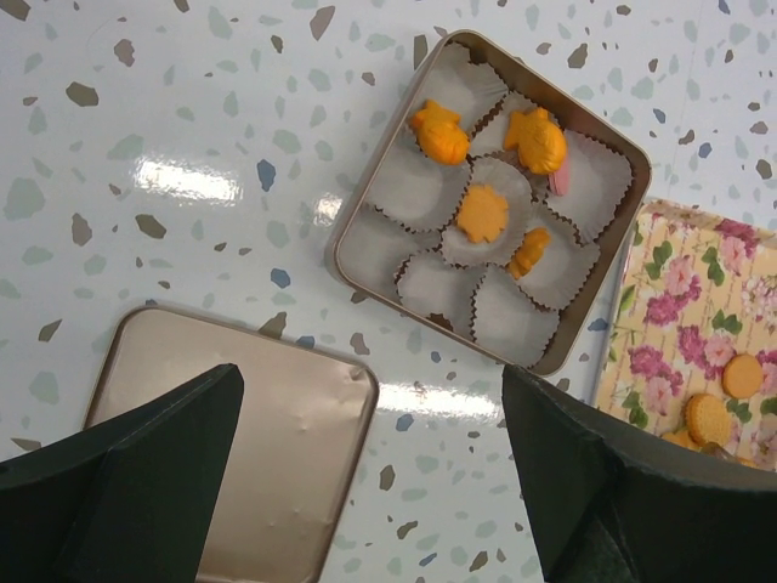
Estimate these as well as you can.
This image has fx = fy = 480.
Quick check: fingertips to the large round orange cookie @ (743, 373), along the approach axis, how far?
15.3 cm
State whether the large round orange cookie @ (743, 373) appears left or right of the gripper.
right
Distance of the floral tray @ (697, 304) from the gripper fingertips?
39.6 cm
